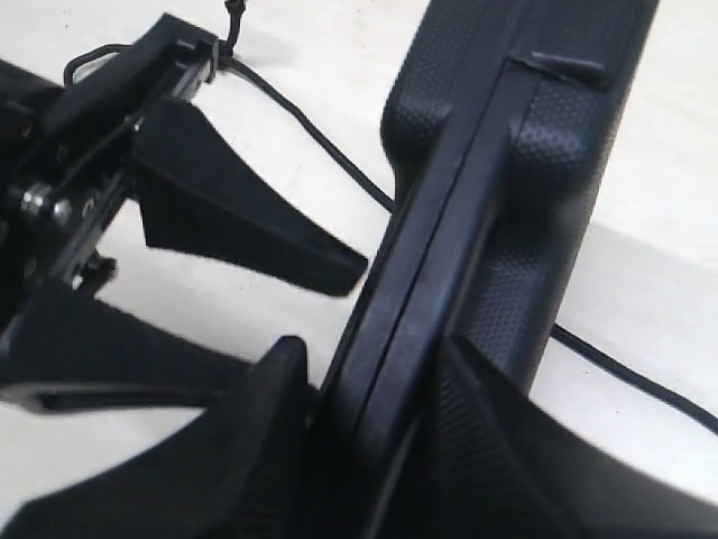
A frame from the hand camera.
Question: nearer the camera? the case near (493,170) or the spot at (269,466)
Answer: the spot at (269,466)

Question: nearer the camera? the spot at (42,489) or the spot at (395,455)
Answer: the spot at (395,455)

Question: nearer the camera? the spot at (448,274) or the spot at (261,301)
Answer: the spot at (448,274)

Question: nearer the camera? the spot at (307,408) or the spot at (261,334)
Answer: the spot at (307,408)

Question: What's the length of the vector from the spot at (42,489) to the spot at (395,455)? Roughly is fine.
Answer: 14 inches

Question: The case near (493,170) and the spot at (261,334): distance? Roughly is fine.
Answer: 11 inches

